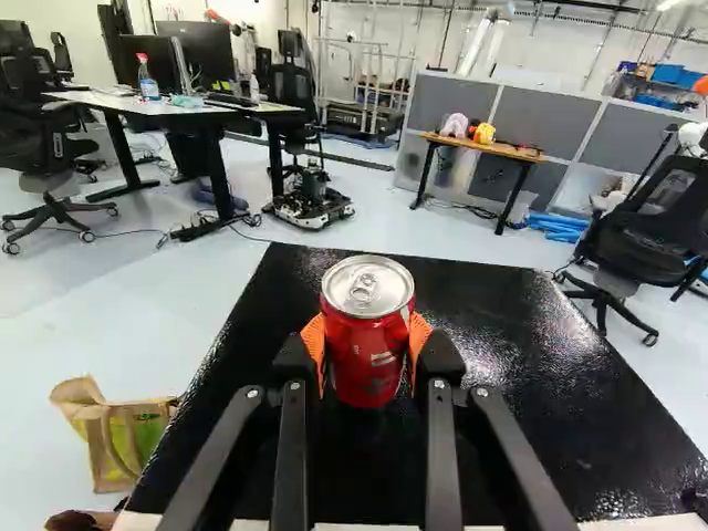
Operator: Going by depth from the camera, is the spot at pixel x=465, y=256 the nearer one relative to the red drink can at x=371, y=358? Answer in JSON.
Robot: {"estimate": false}
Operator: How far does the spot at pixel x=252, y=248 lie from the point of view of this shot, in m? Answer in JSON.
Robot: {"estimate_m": 1.841}
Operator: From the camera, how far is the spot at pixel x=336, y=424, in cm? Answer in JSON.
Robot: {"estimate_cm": 21.9}
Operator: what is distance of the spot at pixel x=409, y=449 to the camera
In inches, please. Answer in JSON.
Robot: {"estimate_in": 8.2}
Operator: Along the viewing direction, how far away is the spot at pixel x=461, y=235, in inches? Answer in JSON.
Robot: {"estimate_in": 96.6}
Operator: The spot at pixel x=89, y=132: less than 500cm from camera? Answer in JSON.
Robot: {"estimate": true}
